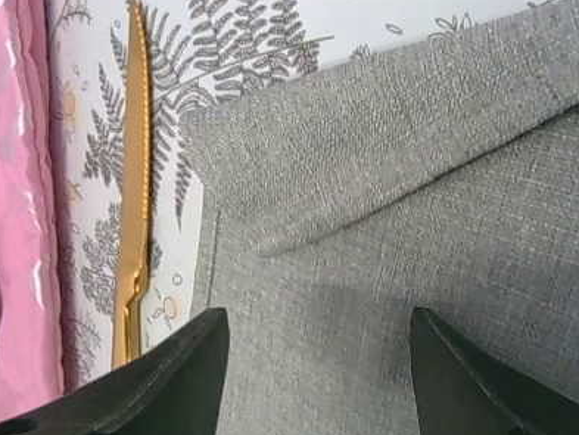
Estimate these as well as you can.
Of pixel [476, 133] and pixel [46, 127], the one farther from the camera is pixel [46, 127].
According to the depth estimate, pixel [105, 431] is 7.3 cm from the camera.
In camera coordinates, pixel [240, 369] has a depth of 20.6 cm.
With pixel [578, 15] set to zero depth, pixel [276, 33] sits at 7.0 cm.
